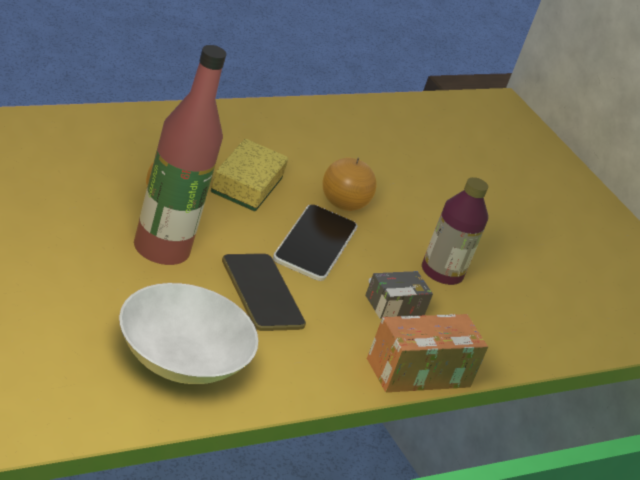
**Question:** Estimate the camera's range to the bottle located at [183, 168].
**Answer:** 6.2 ft.

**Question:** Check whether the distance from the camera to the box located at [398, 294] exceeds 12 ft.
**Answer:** No.

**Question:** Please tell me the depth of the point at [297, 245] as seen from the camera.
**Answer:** 6.9 ft.

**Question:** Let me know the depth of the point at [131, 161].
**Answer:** 7.1 ft.

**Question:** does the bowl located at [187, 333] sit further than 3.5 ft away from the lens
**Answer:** Yes.

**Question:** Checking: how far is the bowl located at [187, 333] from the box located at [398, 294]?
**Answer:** 1.0 ft.

